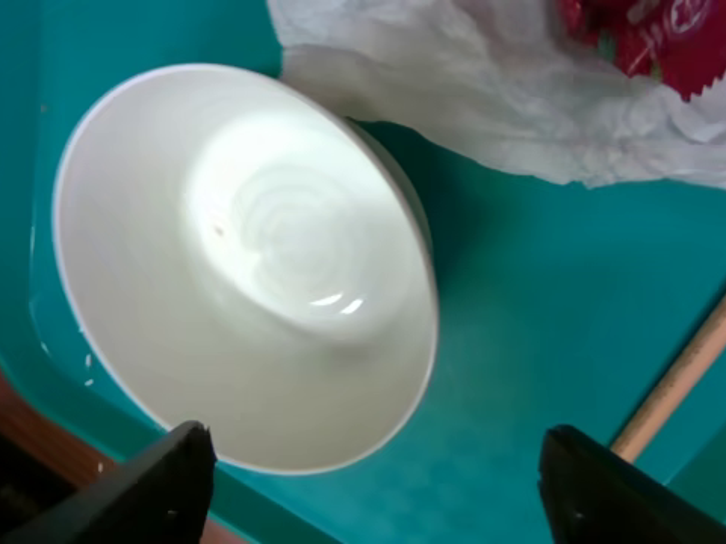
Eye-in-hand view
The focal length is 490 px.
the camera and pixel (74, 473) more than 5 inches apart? yes
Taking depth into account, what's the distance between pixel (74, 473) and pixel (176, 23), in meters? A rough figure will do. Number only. 0.26
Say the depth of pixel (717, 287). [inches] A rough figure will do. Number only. 5
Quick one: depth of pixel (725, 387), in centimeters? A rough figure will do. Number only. 15
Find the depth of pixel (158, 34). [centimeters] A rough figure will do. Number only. 17
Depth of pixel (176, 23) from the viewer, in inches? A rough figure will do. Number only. 7
